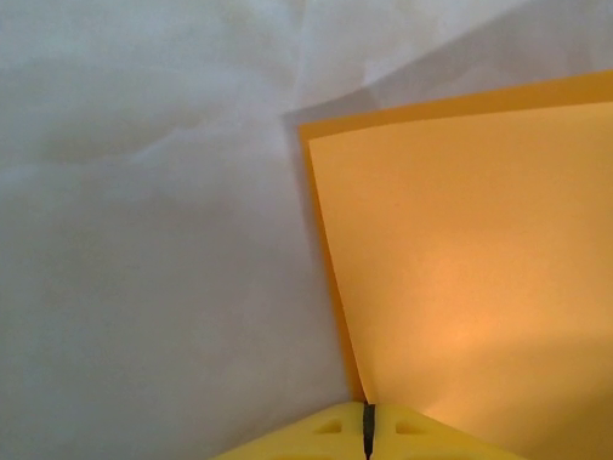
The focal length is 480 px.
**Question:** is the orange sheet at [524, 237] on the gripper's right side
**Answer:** yes

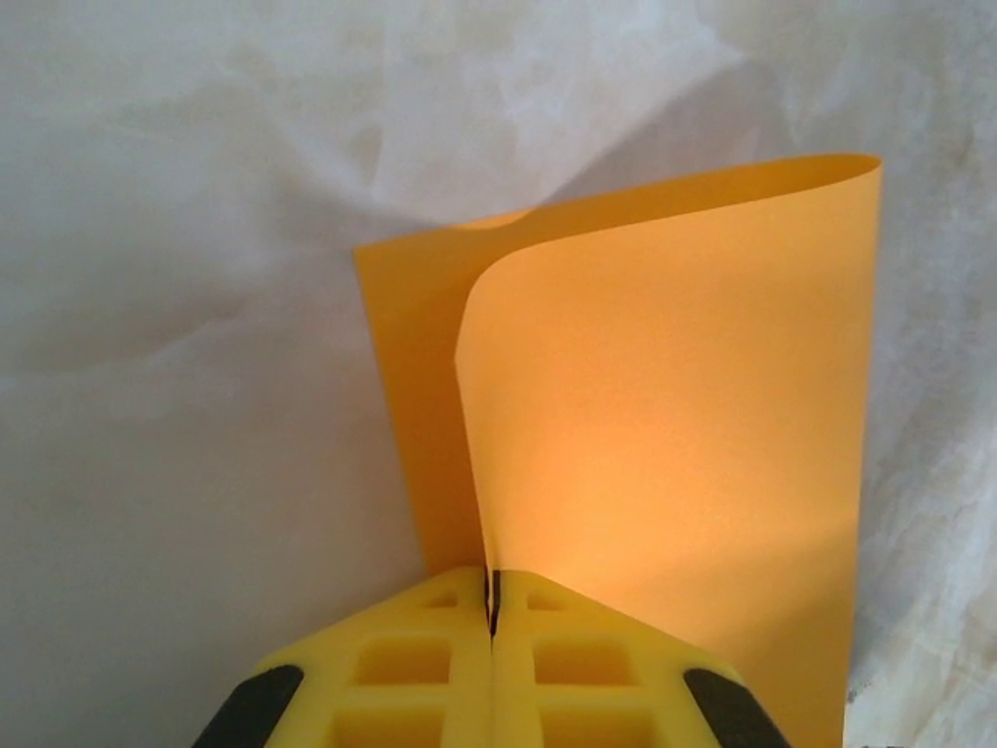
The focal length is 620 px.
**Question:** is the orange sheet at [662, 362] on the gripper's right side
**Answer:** yes

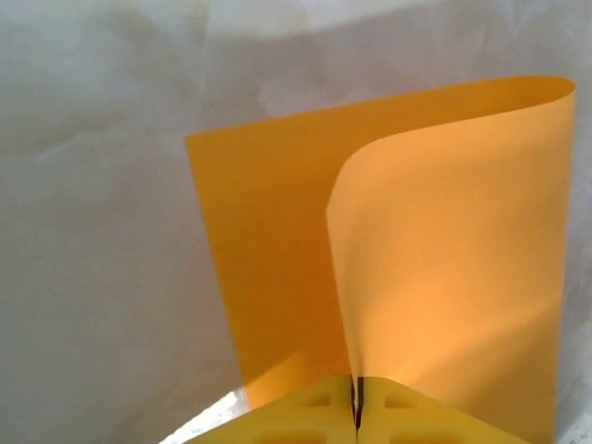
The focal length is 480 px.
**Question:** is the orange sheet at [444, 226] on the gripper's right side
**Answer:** yes

